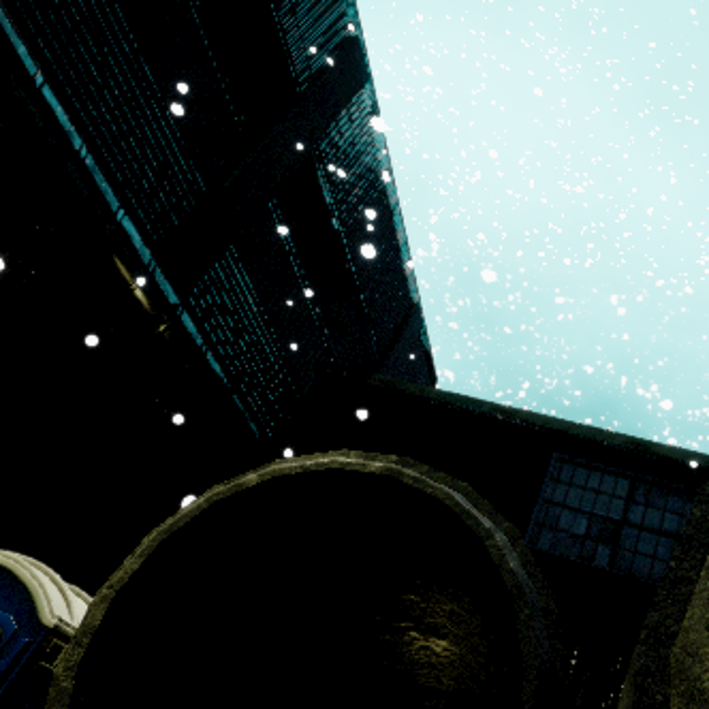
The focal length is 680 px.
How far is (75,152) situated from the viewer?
8235 millimetres

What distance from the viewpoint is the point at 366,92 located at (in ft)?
52.6

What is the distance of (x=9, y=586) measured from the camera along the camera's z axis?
5.53 metres

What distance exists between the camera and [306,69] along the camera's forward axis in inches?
551

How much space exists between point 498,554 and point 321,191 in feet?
44.4

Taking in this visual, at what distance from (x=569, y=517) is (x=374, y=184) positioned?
1098 cm

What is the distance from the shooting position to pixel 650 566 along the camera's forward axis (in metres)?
8.05

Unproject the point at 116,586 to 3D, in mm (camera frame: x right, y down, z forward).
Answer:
(-970, 985, 3078)

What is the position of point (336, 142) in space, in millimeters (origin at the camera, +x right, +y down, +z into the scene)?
(-257, -4629, 15463)

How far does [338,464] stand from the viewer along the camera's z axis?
3.21 metres

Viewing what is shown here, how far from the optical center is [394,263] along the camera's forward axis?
19.3 meters

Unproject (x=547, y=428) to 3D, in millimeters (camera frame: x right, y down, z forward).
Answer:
(2816, 1062, 9477)

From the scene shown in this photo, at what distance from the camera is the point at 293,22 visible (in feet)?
43.9

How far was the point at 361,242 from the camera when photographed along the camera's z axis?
1741 cm
